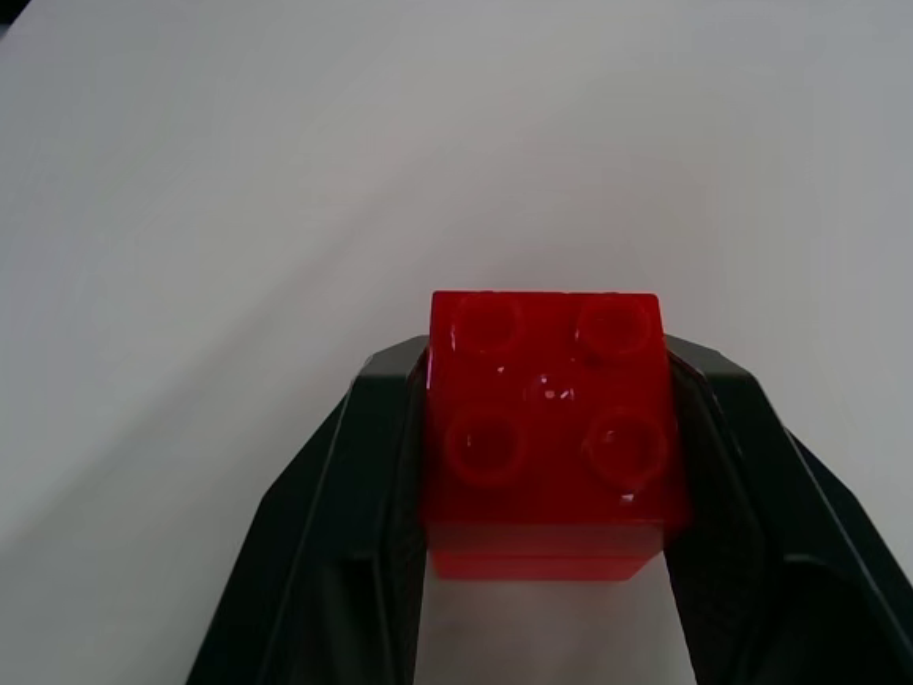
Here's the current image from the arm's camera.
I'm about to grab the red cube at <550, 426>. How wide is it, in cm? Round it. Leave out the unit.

3

